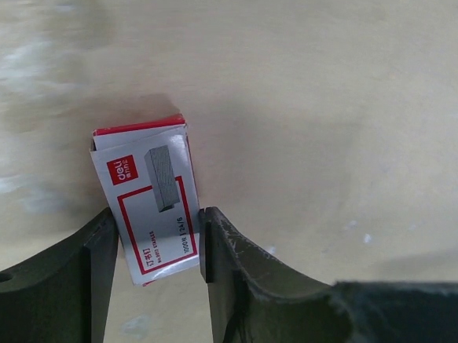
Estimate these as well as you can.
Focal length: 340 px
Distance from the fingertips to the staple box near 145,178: 2.5 cm.
